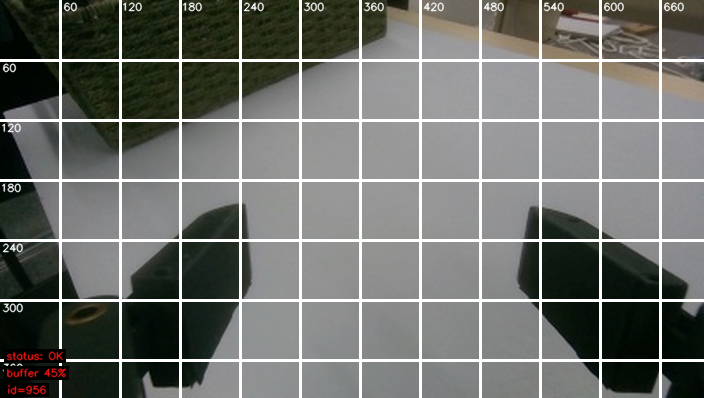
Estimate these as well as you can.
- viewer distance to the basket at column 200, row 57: 0.355 m
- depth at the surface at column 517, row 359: 0.185 m
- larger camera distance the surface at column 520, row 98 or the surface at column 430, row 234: the surface at column 520, row 98
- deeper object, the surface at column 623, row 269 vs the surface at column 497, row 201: the surface at column 497, row 201
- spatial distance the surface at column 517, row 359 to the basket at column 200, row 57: 0.366 m
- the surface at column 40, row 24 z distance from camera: 0.268 m
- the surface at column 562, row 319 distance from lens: 0.083 m
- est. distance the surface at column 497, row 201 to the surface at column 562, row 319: 0.193 m
